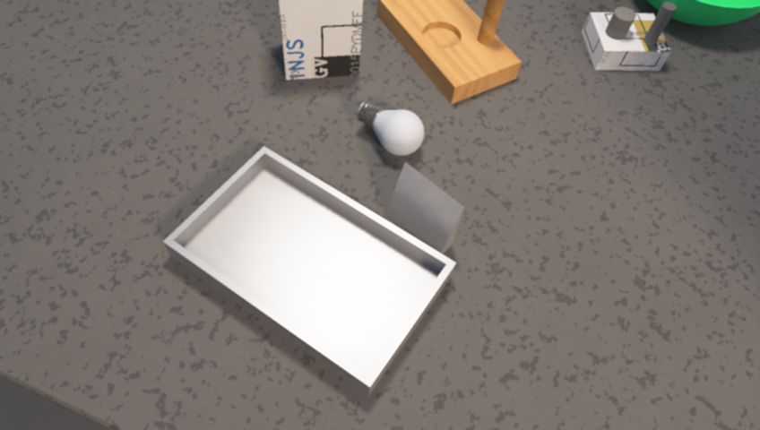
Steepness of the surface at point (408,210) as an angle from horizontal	73°
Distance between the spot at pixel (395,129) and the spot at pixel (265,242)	12.8 centimetres
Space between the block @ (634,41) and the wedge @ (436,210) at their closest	24.1 centimetres
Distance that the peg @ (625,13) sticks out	2.1 centimetres
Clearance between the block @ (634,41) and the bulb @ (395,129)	19.2 centimetres
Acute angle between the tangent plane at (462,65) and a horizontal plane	0°
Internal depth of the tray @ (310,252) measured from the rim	1.6 centimetres
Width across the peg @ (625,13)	1.9 centimetres
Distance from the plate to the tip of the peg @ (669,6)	3.8 centimetres
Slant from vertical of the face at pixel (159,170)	90°
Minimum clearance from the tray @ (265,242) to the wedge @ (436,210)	0.7 centimetres
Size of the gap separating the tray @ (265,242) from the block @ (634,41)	26.4 centimetres
